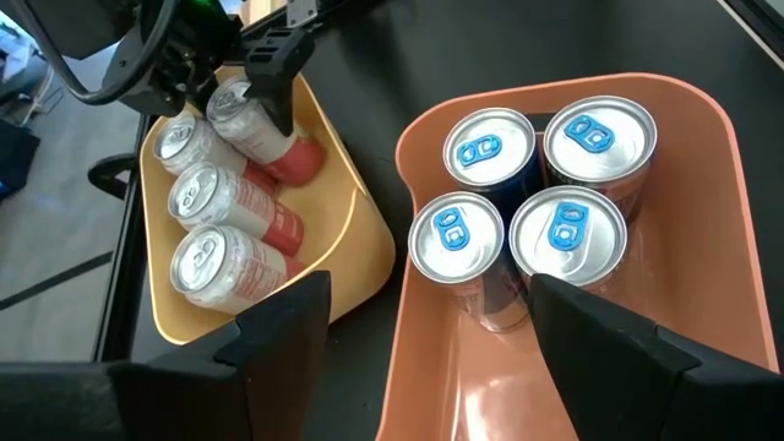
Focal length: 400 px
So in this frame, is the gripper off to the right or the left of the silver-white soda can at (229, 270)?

Right.

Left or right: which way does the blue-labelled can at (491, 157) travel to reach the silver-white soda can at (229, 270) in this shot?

Left.

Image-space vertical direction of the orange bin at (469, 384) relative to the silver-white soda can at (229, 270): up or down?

Down.

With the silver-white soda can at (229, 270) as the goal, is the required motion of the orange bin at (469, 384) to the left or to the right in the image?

Left.

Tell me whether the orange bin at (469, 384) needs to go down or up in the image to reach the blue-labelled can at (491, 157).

Up.

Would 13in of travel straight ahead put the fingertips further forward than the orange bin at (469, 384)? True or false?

True.

